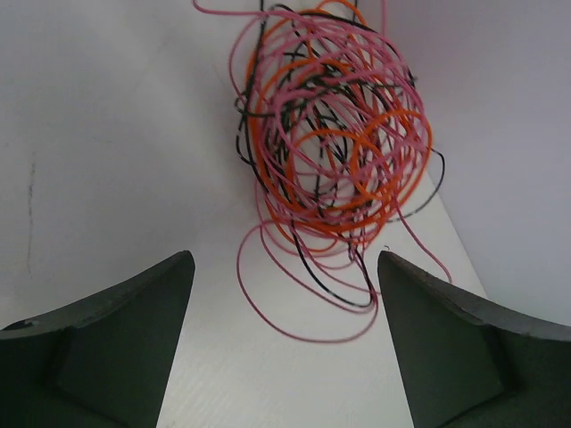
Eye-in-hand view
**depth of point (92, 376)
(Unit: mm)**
76 mm.

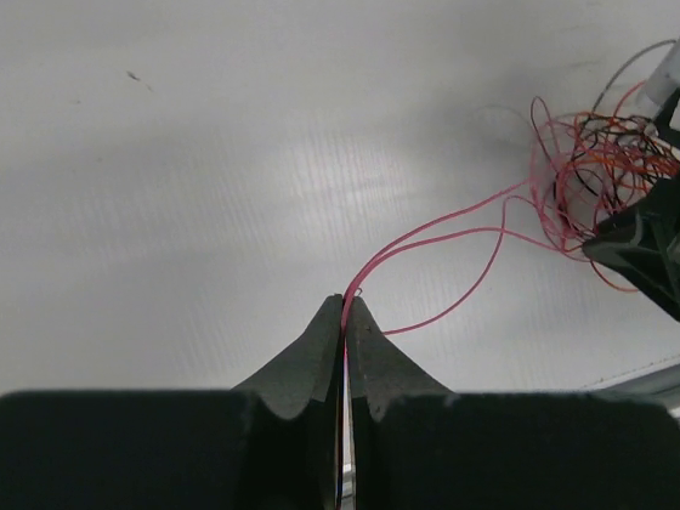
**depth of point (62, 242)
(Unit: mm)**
271 mm.

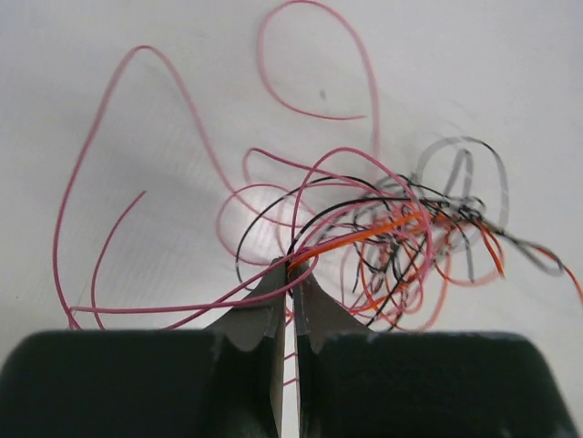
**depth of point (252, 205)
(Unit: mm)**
232 mm.

